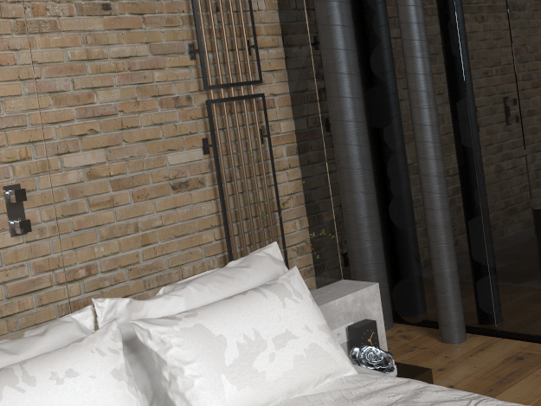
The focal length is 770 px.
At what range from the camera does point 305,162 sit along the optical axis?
3490 mm

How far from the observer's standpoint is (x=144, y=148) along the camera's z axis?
2.89 m

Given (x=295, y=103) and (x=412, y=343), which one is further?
(x=412, y=343)

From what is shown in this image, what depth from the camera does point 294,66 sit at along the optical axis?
11.3 feet

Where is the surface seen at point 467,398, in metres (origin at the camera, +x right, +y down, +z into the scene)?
(0.59, 0.59, 2.42)

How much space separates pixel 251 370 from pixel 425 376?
104cm

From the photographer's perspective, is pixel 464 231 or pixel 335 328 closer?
pixel 335 328

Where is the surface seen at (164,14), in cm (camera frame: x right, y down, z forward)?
(-42, -74, 295)

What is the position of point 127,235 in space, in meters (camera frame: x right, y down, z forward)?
(-0.53, 0.12, 2.84)

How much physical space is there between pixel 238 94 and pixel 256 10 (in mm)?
392

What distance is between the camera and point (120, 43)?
281cm

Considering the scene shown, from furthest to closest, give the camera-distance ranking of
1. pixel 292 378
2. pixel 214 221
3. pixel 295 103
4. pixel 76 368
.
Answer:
pixel 295 103 → pixel 214 221 → pixel 292 378 → pixel 76 368

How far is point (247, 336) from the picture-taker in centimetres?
247

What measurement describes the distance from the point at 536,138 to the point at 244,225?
1.56m

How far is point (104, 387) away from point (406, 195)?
2671mm

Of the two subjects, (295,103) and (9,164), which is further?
(295,103)

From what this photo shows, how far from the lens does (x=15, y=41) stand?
2523 millimetres

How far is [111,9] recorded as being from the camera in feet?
9.14

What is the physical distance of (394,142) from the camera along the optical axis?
173 inches

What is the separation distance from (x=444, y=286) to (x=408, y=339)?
387 millimetres

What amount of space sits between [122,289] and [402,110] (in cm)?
214

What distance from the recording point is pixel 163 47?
295 centimetres

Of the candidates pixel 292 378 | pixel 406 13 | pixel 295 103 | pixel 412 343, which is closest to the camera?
pixel 292 378
